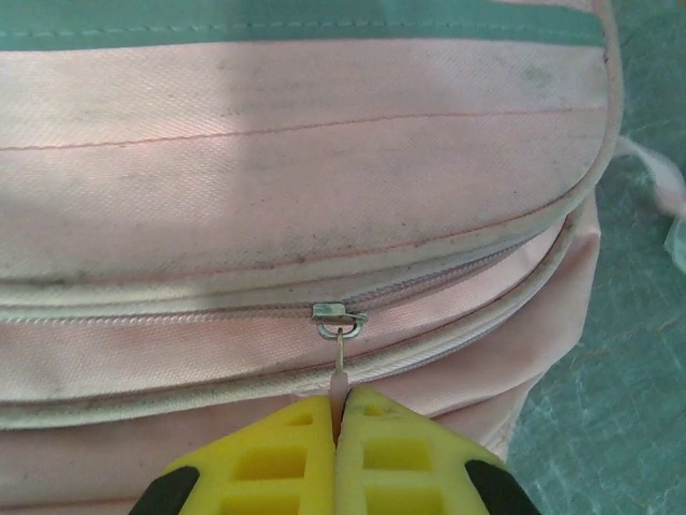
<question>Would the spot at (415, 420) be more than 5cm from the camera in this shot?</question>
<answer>Yes</answer>
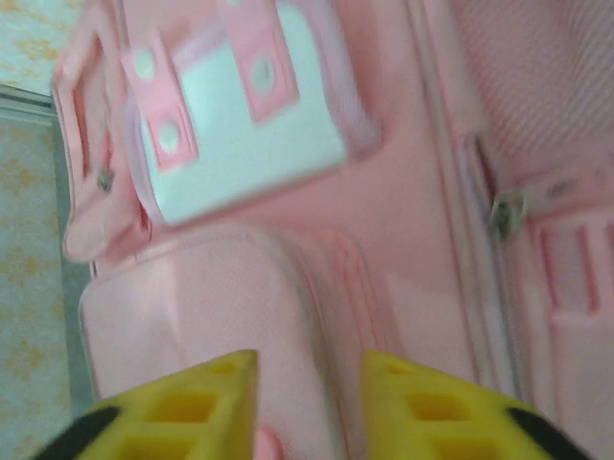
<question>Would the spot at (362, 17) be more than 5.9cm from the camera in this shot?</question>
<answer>Yes</answer>
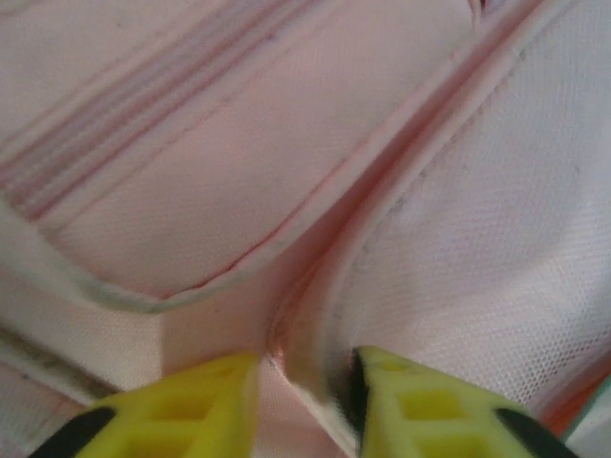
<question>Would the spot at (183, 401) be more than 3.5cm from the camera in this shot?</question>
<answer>Yes</answer>
